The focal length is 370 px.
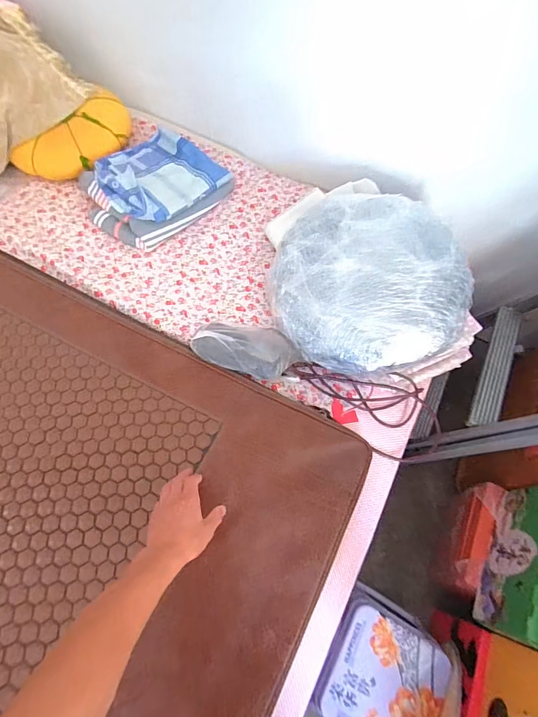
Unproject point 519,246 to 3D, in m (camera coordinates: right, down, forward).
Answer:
(0.863, -0.386, 1.271)

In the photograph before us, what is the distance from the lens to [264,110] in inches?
56.31

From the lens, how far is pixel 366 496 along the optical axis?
2.501ft

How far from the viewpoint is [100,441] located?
73.2 cm

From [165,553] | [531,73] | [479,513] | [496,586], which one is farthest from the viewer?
[531,73]

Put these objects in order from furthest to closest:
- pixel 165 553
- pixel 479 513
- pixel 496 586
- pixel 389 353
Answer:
pixel 479 513 > pixel 496 586 > pixel 389 353 > pixel 165 553

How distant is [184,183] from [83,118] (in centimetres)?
37.5

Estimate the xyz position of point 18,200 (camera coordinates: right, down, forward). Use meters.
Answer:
(-0.712, -0.449, 1.049)

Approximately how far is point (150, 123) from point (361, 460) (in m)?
1.211

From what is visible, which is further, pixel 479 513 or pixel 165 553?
pixel 479 513

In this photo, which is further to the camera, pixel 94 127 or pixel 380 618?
pixel 94 127

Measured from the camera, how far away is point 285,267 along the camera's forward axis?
0.851 m

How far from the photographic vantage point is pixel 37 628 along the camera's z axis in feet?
1.972

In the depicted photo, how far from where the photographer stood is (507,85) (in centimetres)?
120.3

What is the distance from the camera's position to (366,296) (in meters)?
0.782

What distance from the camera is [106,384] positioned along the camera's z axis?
0.782 m

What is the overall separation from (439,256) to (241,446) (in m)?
0.585

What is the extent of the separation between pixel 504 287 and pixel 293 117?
3.399 ft

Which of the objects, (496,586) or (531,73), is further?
(531,73)

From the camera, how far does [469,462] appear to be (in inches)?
46.44

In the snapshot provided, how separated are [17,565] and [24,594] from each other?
0.160 ft

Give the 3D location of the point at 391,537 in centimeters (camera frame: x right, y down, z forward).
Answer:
(41.1, 59.9, 123.9)

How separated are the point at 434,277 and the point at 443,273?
0.070 ft
